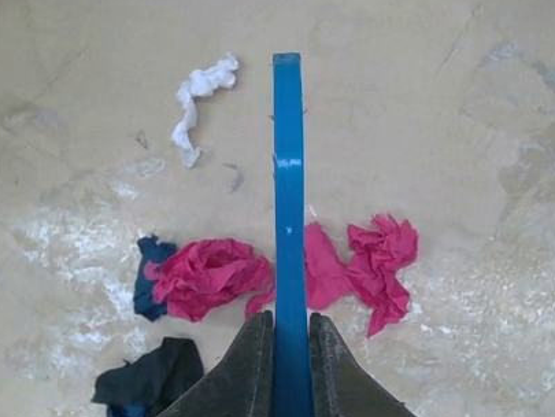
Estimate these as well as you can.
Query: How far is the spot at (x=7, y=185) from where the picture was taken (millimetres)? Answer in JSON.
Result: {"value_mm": 416}
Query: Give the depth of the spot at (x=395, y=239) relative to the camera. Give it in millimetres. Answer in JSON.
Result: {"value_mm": 357}
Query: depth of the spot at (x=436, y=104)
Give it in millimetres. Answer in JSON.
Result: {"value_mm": 390}
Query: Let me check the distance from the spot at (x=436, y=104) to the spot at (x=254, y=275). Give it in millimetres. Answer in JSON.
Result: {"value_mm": 162}
